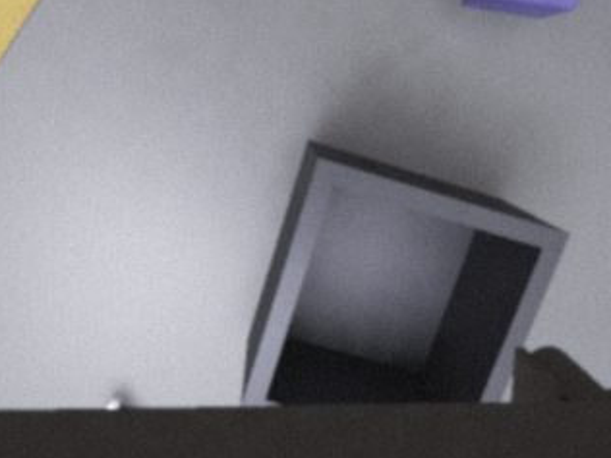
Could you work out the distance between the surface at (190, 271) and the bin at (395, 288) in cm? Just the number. 9.8
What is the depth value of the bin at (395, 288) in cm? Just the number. 30.2
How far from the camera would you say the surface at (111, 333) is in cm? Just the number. 30.4
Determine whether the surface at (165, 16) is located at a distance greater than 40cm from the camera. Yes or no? No
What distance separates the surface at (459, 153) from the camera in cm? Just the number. 29.2
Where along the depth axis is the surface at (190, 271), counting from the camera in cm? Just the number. 29.9
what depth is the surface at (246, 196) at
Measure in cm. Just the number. 29.2
